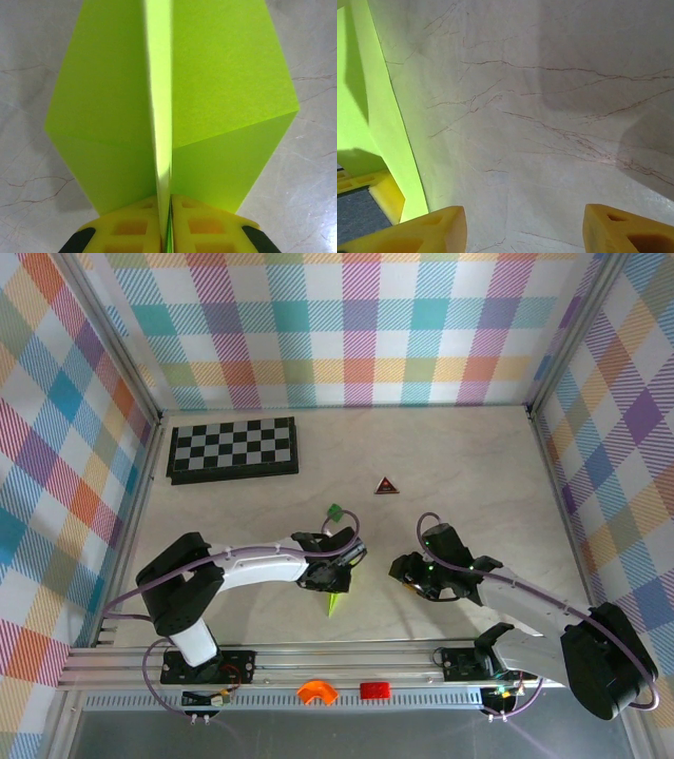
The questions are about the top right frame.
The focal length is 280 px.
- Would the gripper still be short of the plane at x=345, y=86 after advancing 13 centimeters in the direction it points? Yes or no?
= No
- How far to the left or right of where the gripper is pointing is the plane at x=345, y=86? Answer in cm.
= 11.3 left
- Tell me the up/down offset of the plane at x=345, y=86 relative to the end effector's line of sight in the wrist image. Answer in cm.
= 1.1 up
